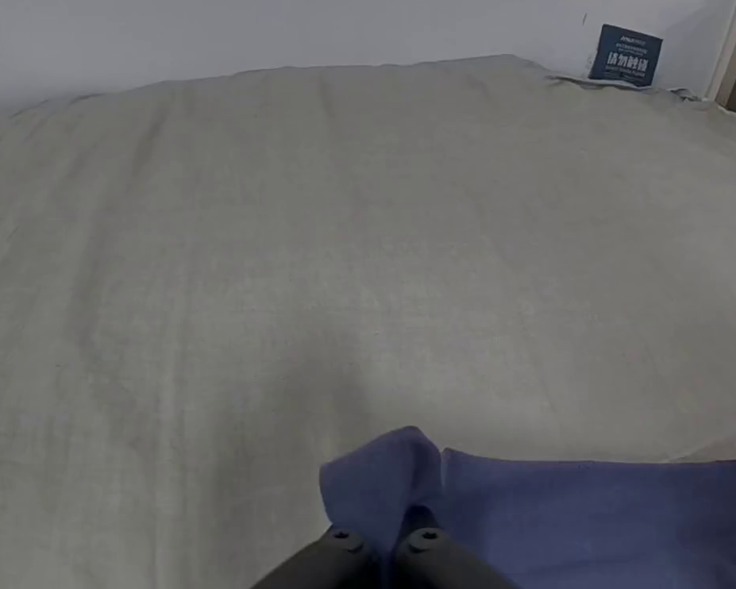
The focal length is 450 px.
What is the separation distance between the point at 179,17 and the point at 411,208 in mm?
610

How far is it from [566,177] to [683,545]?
378 millimetres

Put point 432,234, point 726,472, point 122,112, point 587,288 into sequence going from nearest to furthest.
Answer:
point 726,472 → point 587,288 → point 432,234 → point 122,112

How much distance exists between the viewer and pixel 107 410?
9.32 inches

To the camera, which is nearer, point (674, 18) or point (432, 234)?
point (432, 234)

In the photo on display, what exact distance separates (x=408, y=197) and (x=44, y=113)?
2.101 ft

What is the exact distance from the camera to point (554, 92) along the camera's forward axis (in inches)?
25.77

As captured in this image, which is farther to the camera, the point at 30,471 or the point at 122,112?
the point at 122,112

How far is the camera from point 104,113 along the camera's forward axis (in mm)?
561

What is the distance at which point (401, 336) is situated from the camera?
11.31 inches

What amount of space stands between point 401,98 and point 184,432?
509 mm

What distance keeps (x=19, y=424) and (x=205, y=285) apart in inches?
6.39

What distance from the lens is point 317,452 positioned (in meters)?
0.230

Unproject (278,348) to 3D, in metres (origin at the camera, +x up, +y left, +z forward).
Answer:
(-0.033, 0.056, 0.277)

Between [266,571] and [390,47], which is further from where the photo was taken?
[390,47]

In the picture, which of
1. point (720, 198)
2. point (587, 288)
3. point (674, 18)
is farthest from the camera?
point (674, 18)

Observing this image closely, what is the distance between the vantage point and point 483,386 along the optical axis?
10.36 inches

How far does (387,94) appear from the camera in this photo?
0.589 metres

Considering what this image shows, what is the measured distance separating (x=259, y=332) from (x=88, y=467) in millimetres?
135

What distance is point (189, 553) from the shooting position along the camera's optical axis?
0.614 ft

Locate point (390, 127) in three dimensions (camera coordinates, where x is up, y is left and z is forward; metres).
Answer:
(0.197, -0.025, 0.506)

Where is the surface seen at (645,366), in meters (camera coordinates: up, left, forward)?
(-0.050, -0.196, 0.276)

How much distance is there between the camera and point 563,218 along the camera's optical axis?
0.389 m
